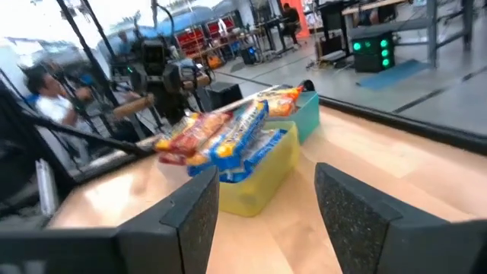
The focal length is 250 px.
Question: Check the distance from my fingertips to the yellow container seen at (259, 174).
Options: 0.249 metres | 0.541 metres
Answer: 0.249 metres

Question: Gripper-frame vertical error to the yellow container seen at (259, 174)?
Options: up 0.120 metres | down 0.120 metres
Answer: down 0.120 metres

